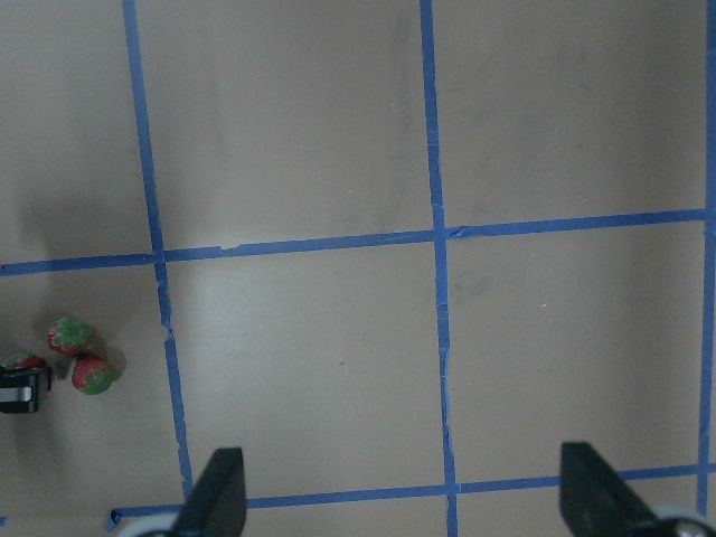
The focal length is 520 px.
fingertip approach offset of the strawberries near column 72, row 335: 10.8in.
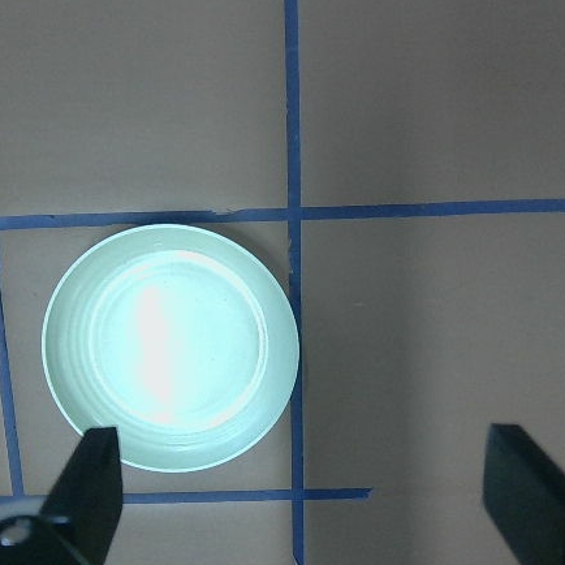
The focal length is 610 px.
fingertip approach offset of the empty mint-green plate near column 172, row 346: 12.6in.
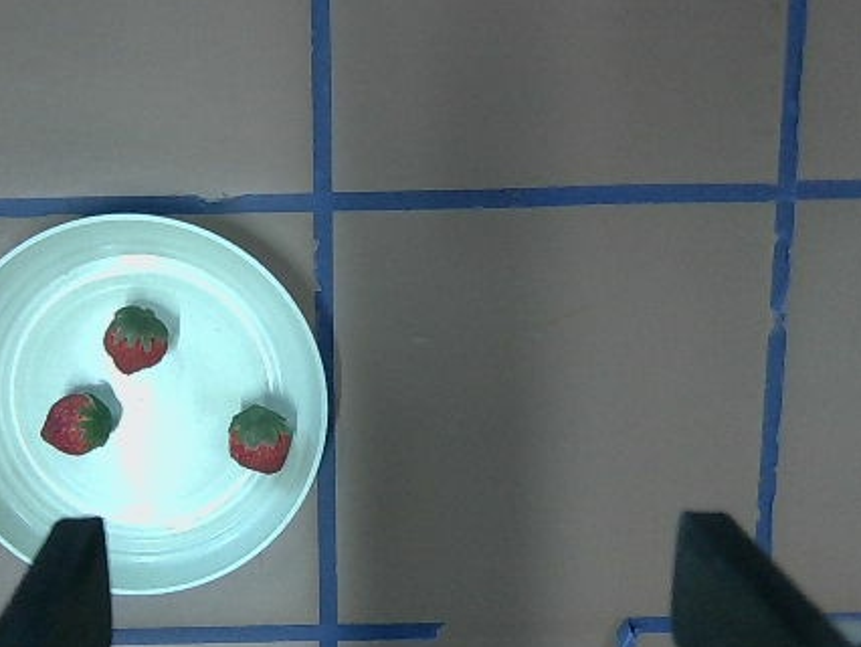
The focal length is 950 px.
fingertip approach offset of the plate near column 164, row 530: 12.7in.
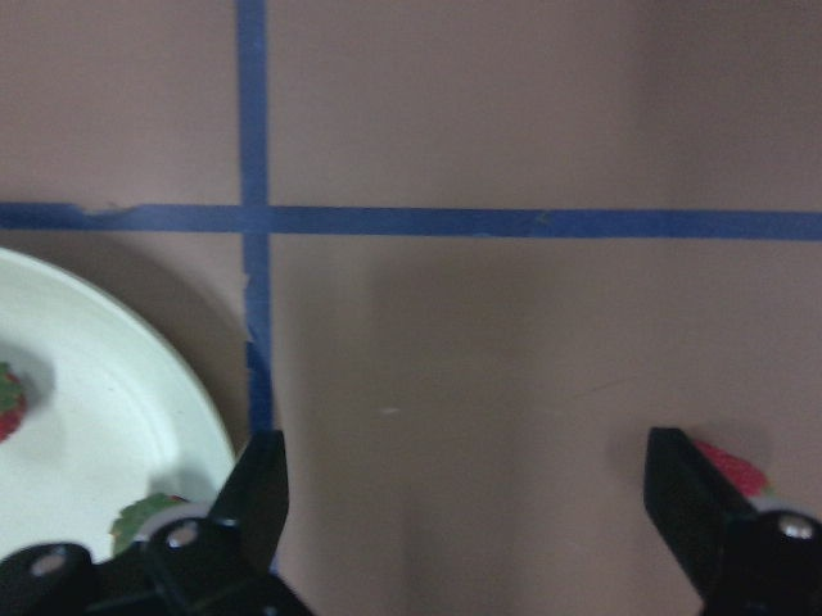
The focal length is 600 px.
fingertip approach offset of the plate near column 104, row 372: 2.3in.
